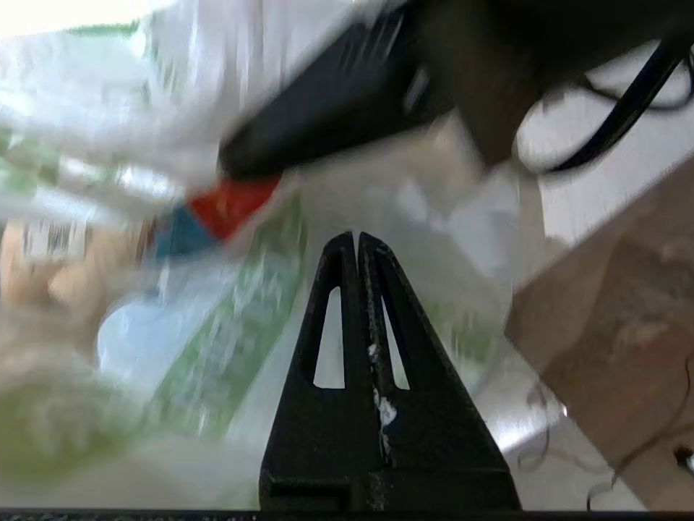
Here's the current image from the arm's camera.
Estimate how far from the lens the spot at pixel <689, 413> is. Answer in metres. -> 1.137 metres
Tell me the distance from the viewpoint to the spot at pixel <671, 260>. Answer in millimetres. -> 1263 millimetres
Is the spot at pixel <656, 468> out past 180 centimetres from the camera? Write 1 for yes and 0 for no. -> 0
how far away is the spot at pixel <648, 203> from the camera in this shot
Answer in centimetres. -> 130.9 centimetres
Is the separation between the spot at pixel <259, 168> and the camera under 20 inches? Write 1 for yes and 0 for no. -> 1
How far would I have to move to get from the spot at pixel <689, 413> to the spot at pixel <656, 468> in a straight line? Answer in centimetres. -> 15.5 centimetres
